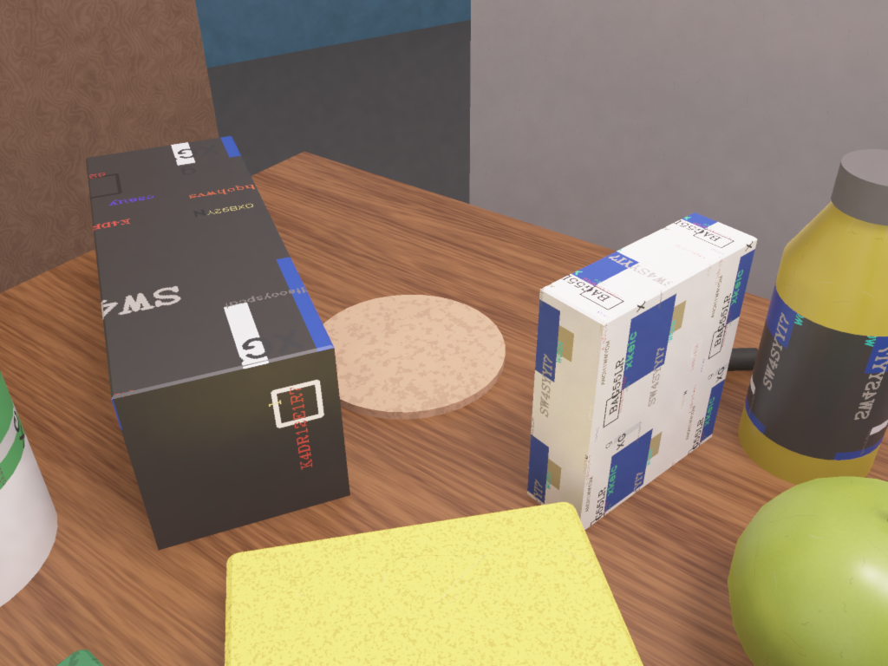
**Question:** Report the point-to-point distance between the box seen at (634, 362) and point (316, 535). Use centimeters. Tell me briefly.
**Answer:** Just about 12.8 centimetres.

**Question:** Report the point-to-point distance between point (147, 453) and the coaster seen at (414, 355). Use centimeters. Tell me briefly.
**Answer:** Just about 14.0 centimetres.

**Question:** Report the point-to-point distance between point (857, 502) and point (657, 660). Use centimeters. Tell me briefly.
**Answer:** Just about 7.8 centimetres.

